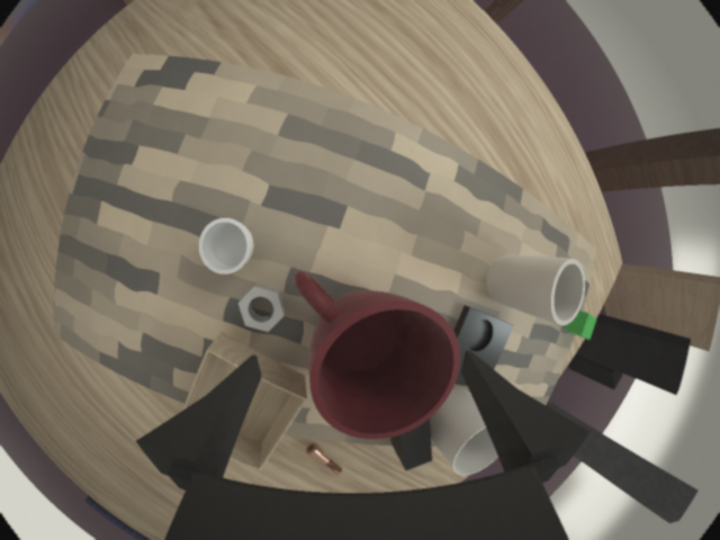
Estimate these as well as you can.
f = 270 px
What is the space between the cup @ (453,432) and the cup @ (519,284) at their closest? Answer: about 10.1 centimeters
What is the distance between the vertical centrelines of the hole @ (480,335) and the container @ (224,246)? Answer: about 24.8 centimeters
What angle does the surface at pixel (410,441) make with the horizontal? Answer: about 0 degrees
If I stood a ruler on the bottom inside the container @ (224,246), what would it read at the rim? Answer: about 2.1 centimeters
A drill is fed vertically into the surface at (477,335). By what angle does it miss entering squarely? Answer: about 0 degrees
